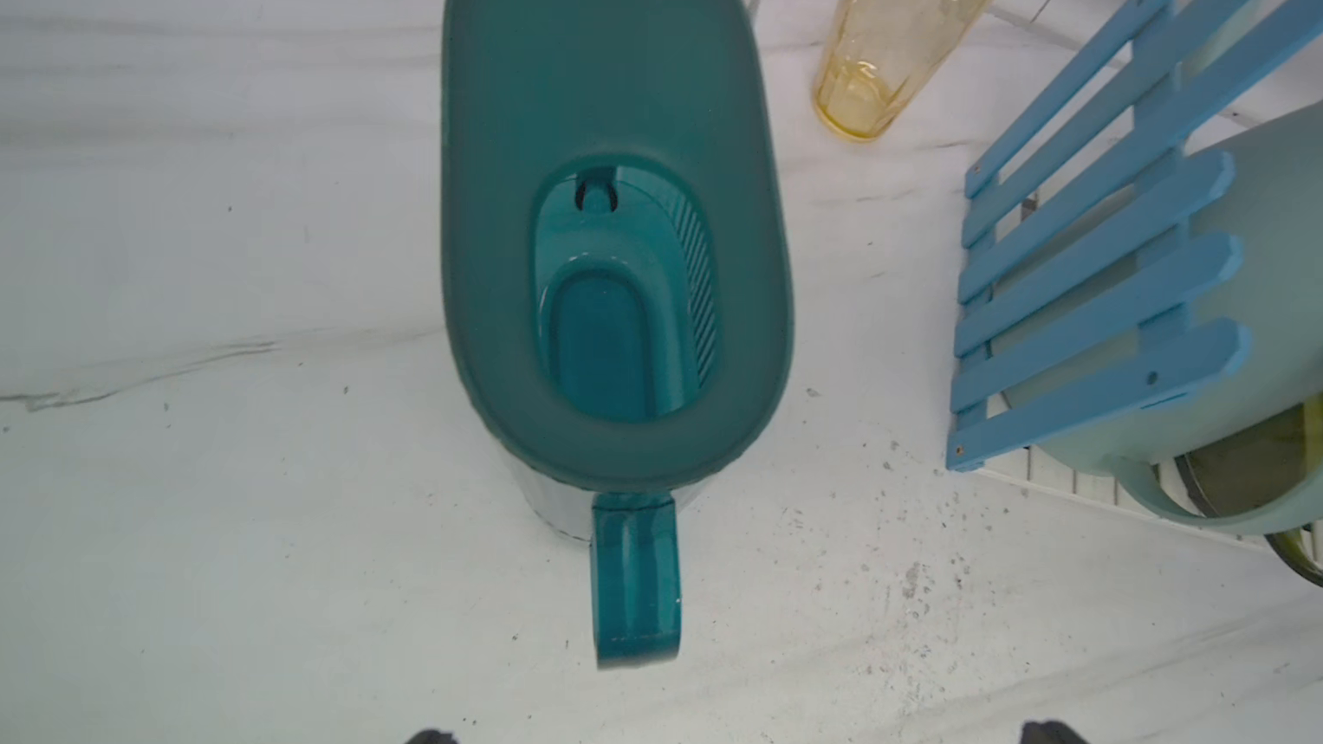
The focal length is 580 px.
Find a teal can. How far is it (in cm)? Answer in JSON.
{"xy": [614, 77], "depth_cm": 15.5}
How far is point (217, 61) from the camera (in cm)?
30.8
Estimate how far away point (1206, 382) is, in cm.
20.8
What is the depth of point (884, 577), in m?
0.327
